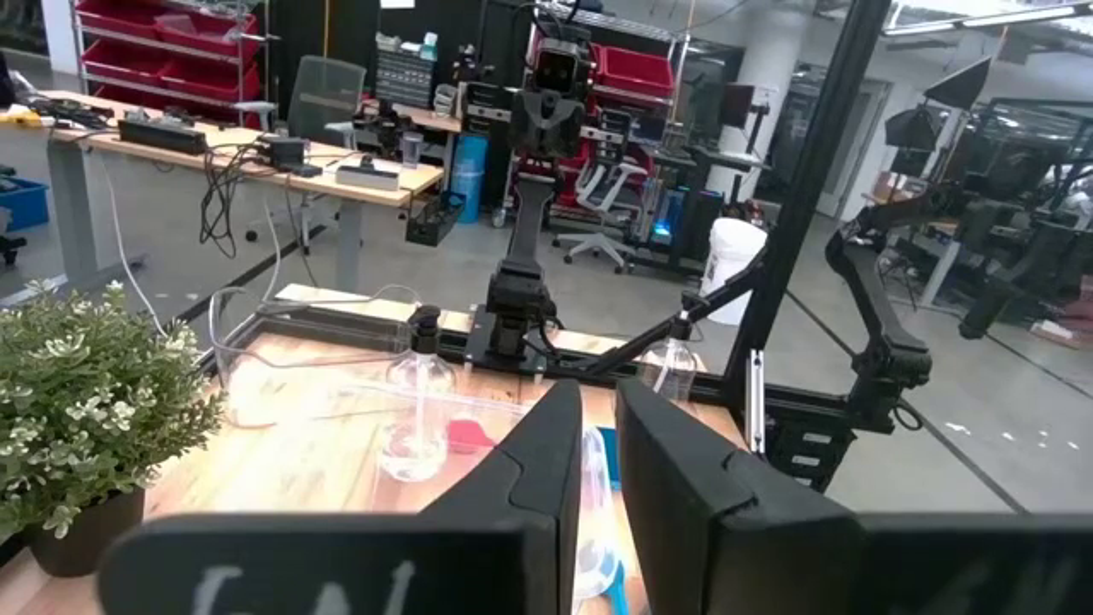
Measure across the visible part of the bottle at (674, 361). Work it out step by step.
Physical size ≈ 7.8 cm
Opposite edges: (639, 361), (695, 361)
Apparent size = 695 − 639 = 56 px
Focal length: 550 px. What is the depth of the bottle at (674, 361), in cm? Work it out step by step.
Depth = focal length × physical size ÷ apparent size = 550 × 7.8 ÷ 56 = 76.6 cm
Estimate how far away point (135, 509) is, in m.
0.44
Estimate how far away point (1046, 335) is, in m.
4.34
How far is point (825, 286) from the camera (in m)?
4.82
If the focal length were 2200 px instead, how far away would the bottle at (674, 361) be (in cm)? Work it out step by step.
Depth = focal length × physical size ÷ apparent size = 2200 × 7.8 ÷ 56 = 306.4 cm
